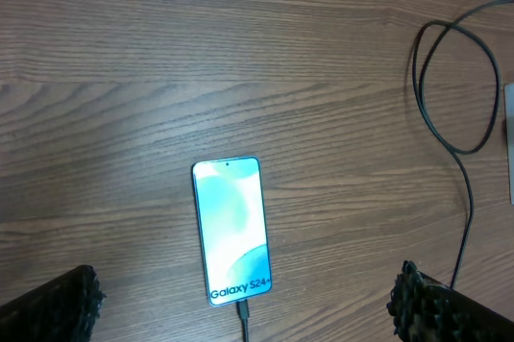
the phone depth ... 13.3 inches
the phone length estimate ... 6.2 inches
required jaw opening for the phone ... 2.9 inches
